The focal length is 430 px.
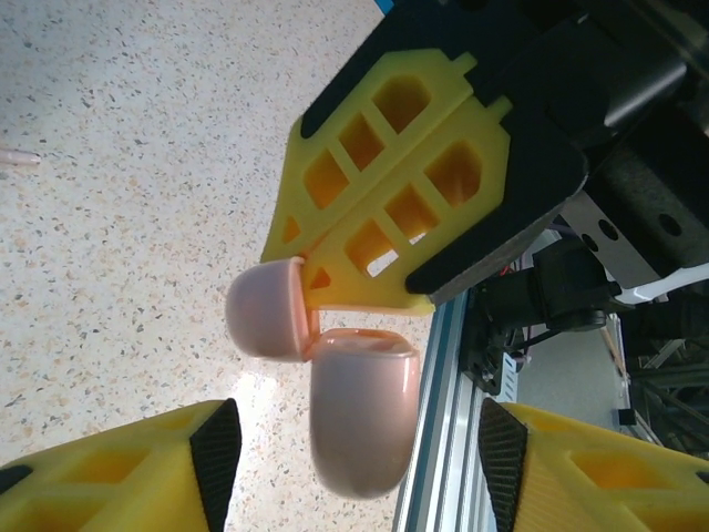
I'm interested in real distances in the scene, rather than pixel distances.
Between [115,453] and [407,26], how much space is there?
94mm

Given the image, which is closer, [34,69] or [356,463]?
[356,463]

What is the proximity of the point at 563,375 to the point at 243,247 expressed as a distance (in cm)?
54.5

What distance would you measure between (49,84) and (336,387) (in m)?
0.248

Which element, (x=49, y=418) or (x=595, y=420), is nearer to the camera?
(x=49, y=418)

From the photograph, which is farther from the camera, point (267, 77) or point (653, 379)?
point (653, 379)

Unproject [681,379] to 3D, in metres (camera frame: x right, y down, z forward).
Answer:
(2.174, 0.758, 2.831)

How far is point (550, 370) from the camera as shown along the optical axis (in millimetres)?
602

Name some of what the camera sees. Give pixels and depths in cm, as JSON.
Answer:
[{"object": "pale earbud", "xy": [17, 159], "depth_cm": 20.3}, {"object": "pale pink charging case", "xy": [363, 410], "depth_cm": 7.5}]

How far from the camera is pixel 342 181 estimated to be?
10.0 cm

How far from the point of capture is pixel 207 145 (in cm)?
28.9

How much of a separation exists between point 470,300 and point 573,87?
1.377ft

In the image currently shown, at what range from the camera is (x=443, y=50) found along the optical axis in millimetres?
82

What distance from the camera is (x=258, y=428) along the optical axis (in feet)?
0.852

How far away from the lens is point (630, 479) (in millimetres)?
67

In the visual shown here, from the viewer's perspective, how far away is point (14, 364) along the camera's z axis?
18.5cm

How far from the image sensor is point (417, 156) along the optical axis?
84 millimetres

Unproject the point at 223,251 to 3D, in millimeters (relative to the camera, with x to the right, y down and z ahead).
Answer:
(-84, -9, 276)
